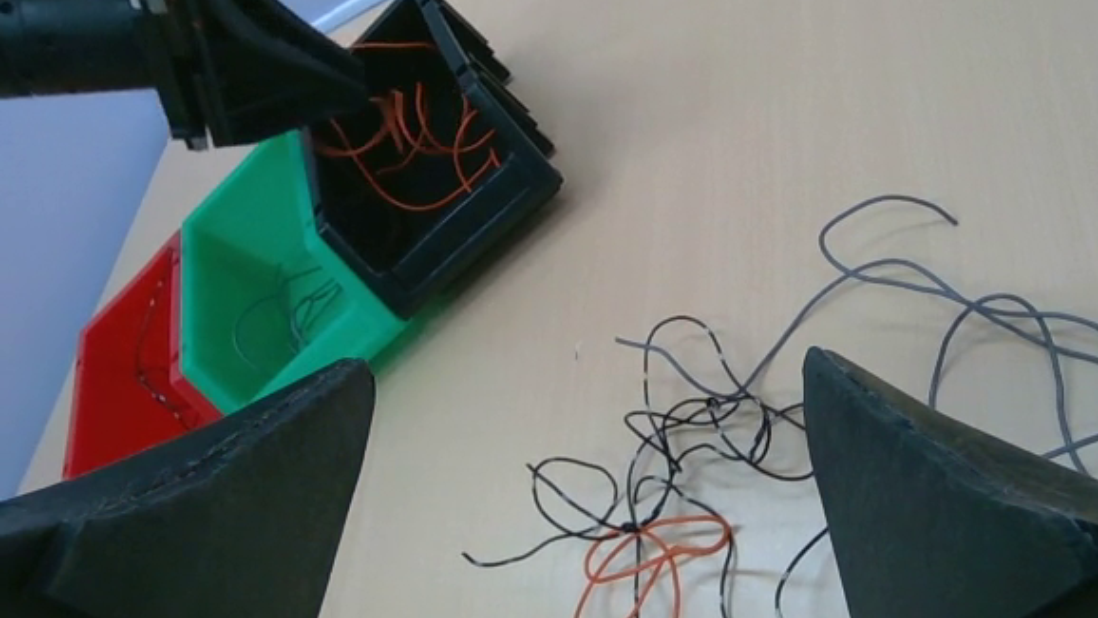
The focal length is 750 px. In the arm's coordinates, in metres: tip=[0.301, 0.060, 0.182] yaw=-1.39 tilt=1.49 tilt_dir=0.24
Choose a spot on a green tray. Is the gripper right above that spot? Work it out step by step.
Green tray: pixel (276, 307)
Going straight down, the gripper lands at: (859, 545)
Gap right in the picture ~ -0.351 m
Gap up in the picture ~ 0.201 m
Picture right, in the arm's axes = (cos(yaw), sin(yaw)) = (cos(-1.39), sin(-1.39)) = (0.180, -0.984)
Picture up, in the arm's axes = (-sin(yaw), cos(yaw)) = (0.984, 0.180)
Move = gap right * picture right + gap up * picture up = -0.351 * (0.180, -0.984) + 0.201 * (0.984, 0.180) = (0.135, 0.382) m
Goal = tip + move = (0.301, 0.060) + (0.135, 0.382) = (0.436, 0.442) m
Distance to move = sqrt(0.135**2 + 0.382**2) = 0.405 m
Lined up (within 0.02 m)? 0.405 >= 0.02, so no
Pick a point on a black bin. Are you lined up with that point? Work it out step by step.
Black bin: pixel (428, 173)
Going straight down, the gripper lands at: (859, 545)
Gap right in the picture ~ -0.234 m
Gap up in the picture ~ 0.272 m
Picture right, in the arm's axes = (cos(yaw), sin(yaw)) = (cos(-1.39), sin(-1.39)) = (0.180, -0.984)
Picture up, in the arm's axes = (-sin(yaw), cos(yaw)) = (0.984, 0.180)
Move = gap right * picture right + gap up * picture up = -0.234 * (0.180, -0.984) + 0.272 * (0.984, 0.180) = (0.226, 0.279) m
Goal = tip + move = (0.301, 0.060) + (0.226, 0.279) = (0.527, 0.339) m
Distance to move = sqrt(0.226**2 + 0.279**2) = 0.359 m
Lined up (within 0.02 m)? 0.359 >= 0.02, so no
